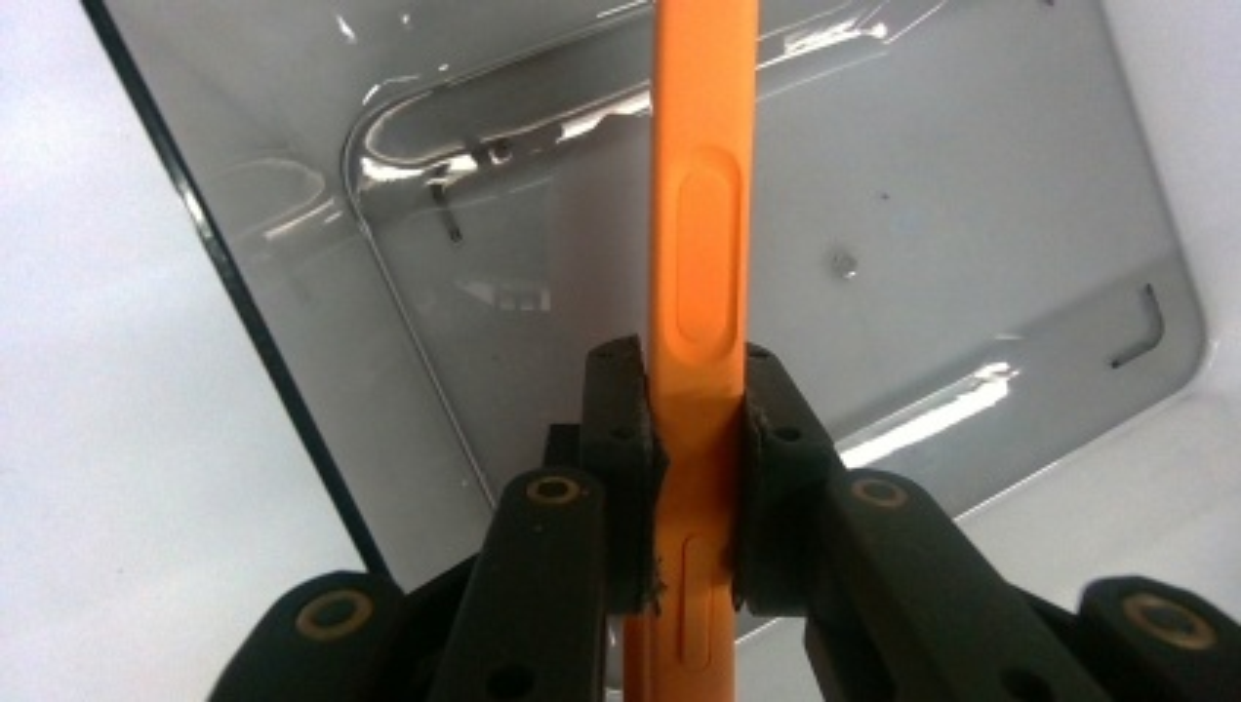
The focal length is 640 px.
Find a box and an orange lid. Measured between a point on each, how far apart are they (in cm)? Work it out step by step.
Box: at (949, 220), depth ≈ 18.4 cm
Orange lid: at (703, 293), depth ≈ 8.4 cm
Offset in the image plane ≈ 9.0 cm
Depth offset = 18.4 - 8.4 = 10.0 cm
Total distance = sqrt(offset in the image plane^2 + depth offset^2) = sqrt(9.0^2 + 10.0^2) = 13.5 cm
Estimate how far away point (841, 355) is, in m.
0.18
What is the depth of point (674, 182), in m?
0.08
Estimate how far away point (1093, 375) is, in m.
0.20
